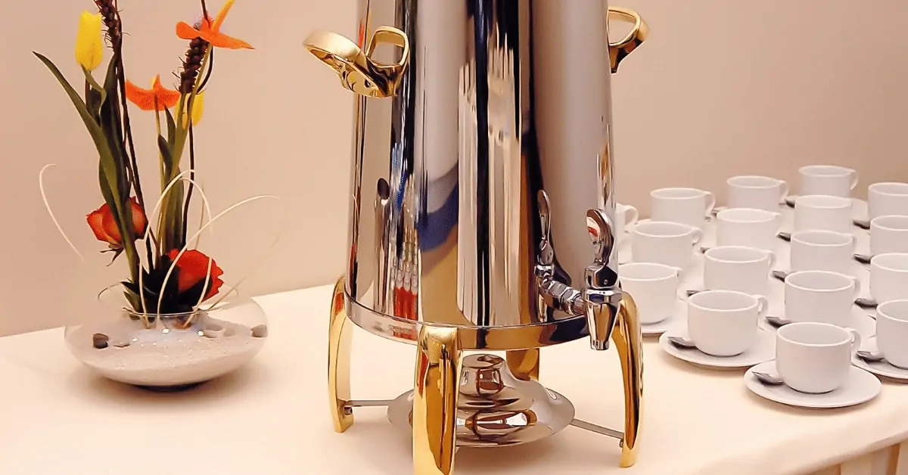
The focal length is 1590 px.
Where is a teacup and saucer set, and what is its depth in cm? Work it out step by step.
Position in the image: (813, 369)
Edges: (750, 369), (879, 380)
Apparent size = √((879 - 750)² + (380 - 369)²) = 129 px
True size ≈ 14.6 cm
Depth = focal length × true size / apparent size = 1590 × 14.6 / 129 = 180.0 cm
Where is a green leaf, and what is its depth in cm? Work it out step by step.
Position in the image: (104, 157)
Edges: (40, 54), (136, 270)
Apparent size = √((136 - 40)² + (270 - 54)²) = 236 px
True size ≈ 26.6 cm
Depth = focal length × true size / apparent size = 1590 × 26.6 / 236 = 179.2 cm
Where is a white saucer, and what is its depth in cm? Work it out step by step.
Position in the image: (829, 399)
Edges: (747, 387), (878, 392)
Apparent size = √((878 - 747)² + (392 - 387)²) = 131 px
True size ≈ 14.8 cm
Depth = focal length × true size / apparent size = 1590 × 14.8 / 131 = 179.6 cm
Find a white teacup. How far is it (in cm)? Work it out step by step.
Position in the image: (814, 355)
Edges: (775, 361), (859, 347)
Apparent size = √((859 - 775)² + (361 - 347)²) = 85 px
True size ≈ 9.6 cm
Depth = focal length × true size / apparent size = 1590 × 9.6 / 85 = 179.6 cm
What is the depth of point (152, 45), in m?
2.03
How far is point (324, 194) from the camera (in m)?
2.23
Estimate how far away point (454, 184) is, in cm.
154.4
